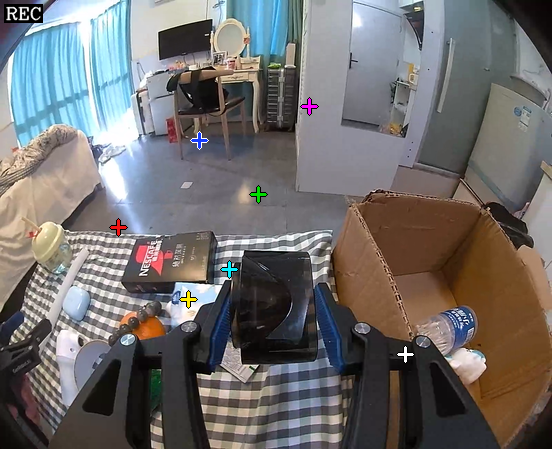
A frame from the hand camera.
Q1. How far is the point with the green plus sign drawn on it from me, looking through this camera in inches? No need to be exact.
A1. 51in

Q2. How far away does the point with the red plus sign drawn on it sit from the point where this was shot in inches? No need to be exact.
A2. 42in

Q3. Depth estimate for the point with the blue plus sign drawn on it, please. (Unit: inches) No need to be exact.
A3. 77in

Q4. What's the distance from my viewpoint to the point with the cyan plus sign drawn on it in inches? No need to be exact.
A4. 10in

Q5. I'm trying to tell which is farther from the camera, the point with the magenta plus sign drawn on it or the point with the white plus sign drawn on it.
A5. The point with the magenta plus sign drawn on it

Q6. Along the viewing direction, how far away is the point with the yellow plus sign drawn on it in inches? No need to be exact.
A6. 7in

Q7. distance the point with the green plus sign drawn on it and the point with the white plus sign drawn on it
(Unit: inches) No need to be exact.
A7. 50in

